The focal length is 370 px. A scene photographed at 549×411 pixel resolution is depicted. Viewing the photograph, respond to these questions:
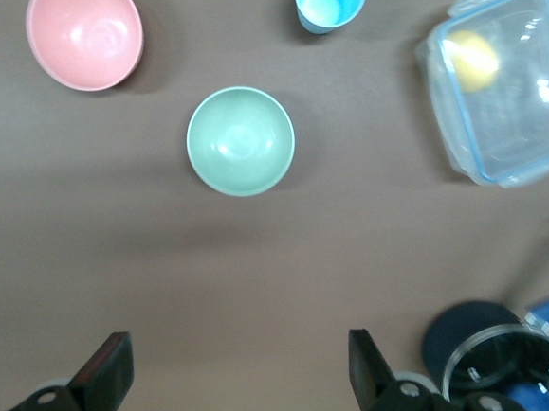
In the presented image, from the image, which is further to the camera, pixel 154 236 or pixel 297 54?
pixel 154 236

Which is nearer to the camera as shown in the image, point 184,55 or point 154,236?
point 184,55

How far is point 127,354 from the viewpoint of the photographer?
145mm

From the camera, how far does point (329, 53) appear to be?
18.87 inches

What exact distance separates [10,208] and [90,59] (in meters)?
0.248

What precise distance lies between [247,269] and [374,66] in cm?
33.3

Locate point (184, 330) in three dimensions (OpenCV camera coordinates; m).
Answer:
(-0.141, 0.196, 0.570)

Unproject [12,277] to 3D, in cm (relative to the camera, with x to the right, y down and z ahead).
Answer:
(-39.9, 11.1, 54.7)

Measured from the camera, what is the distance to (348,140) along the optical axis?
506 mm

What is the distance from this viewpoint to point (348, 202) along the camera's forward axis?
52.6 cm

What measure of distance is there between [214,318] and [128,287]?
5.50 inches

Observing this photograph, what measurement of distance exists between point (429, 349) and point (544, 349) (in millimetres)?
145

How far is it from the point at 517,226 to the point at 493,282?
91mm

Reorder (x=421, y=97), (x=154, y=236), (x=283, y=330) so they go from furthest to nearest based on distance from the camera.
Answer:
(x=283, y=330), (x=154, y=236), (x=421, y=97)

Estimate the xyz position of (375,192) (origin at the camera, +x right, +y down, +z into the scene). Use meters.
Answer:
(0.144, -0.018, 0.524)

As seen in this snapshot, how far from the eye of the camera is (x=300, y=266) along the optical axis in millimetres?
548

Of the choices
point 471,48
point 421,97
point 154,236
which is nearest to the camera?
point 471,48

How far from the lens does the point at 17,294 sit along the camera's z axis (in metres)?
0.553

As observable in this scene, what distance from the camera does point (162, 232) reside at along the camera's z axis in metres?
0.533

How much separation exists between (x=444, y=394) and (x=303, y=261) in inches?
10.34

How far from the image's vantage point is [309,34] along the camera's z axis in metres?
0.473

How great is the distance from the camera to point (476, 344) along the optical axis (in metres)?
0.496
